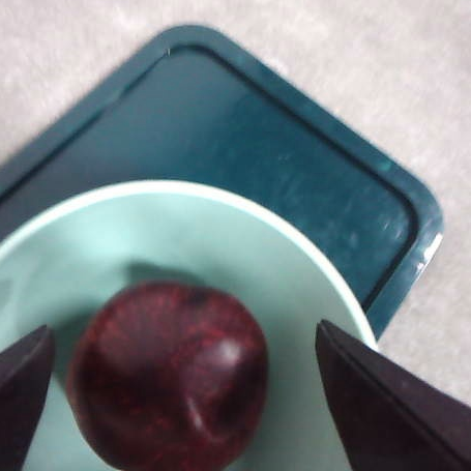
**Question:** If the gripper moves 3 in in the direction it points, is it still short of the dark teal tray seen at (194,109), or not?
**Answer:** Yes.

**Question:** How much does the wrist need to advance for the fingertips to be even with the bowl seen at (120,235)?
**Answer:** Roughly 1.8 in ahead of the tips.

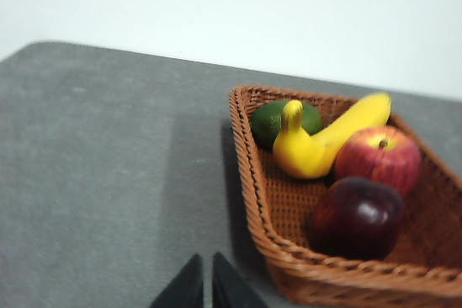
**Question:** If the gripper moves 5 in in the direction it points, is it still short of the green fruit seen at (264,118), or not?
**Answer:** Yes.

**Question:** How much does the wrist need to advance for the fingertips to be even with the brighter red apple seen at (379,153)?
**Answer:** Roughly 8.1 in ahead of the tips.

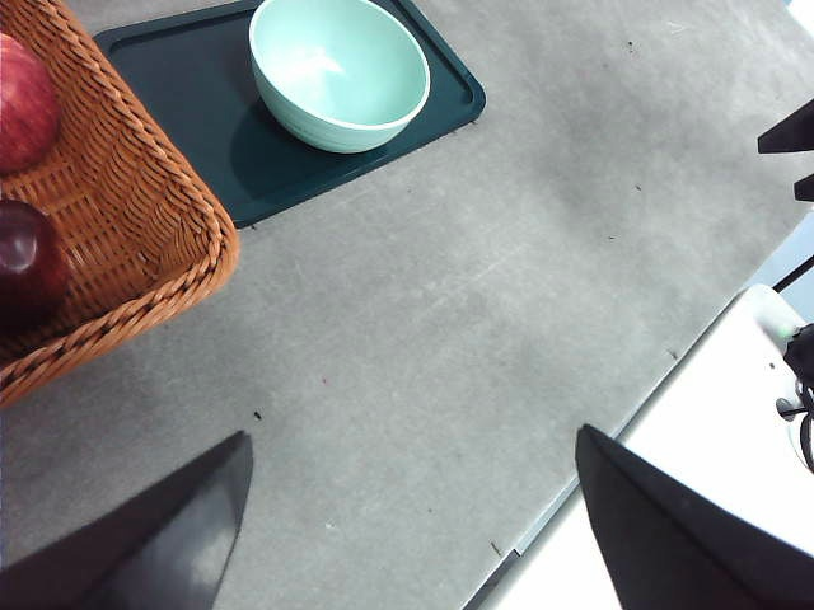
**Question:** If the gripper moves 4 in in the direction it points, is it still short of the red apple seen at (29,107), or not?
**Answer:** Yes.

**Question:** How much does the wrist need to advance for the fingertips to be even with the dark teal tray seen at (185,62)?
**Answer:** Roughly 13.0 in ahead of the tips.

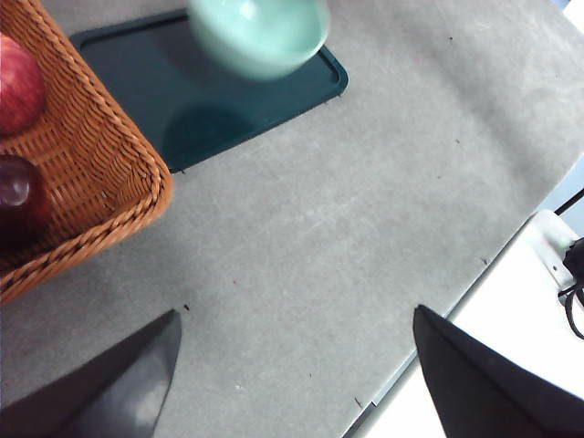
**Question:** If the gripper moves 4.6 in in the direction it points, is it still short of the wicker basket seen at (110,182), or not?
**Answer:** Yes.

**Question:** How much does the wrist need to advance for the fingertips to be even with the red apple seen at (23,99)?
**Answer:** Roughly 7.6 in ahead of the tips.

